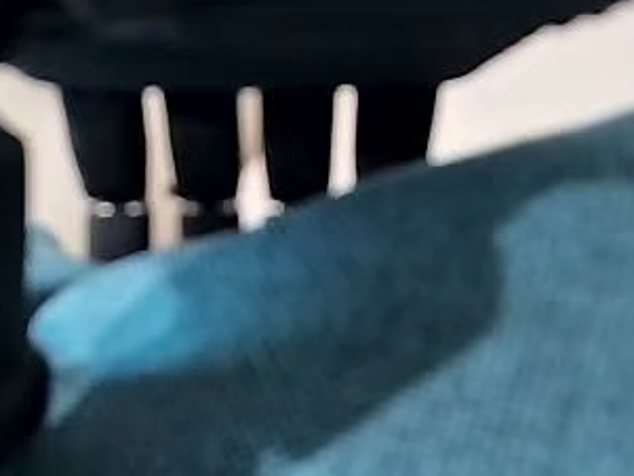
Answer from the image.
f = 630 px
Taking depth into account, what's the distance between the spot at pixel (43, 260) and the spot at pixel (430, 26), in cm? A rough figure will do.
8 centimetres or so.
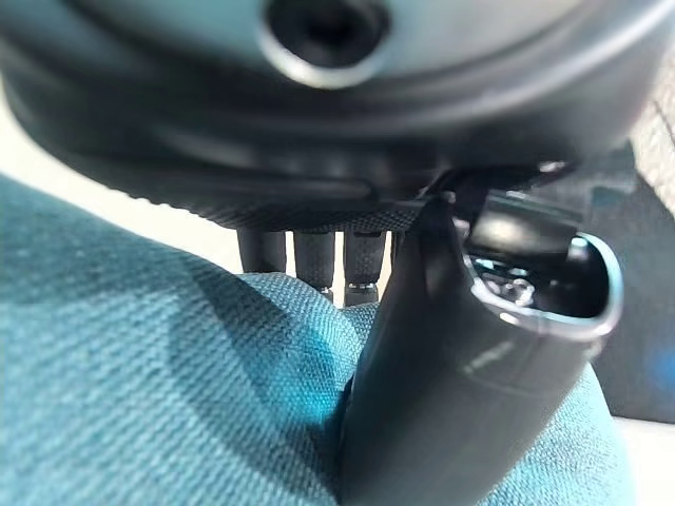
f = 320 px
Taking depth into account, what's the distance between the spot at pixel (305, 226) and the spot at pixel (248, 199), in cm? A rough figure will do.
2 centimetres or so.
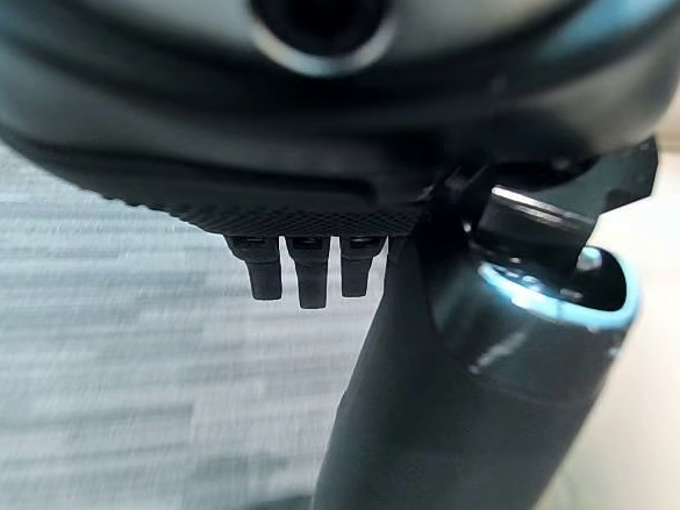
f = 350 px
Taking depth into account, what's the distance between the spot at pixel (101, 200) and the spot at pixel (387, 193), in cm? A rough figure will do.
81 centimetres or so.
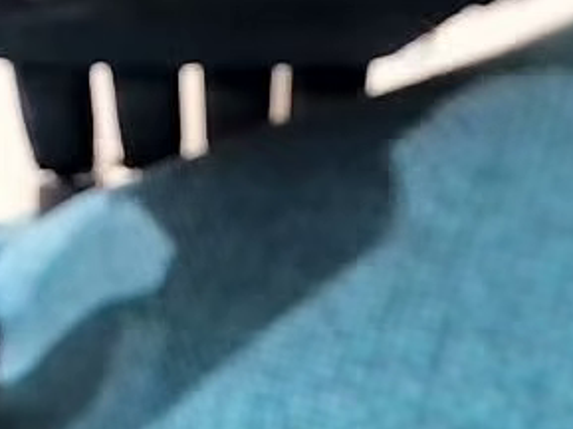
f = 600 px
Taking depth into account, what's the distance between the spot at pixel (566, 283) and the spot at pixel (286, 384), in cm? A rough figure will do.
4 centimetres or so.
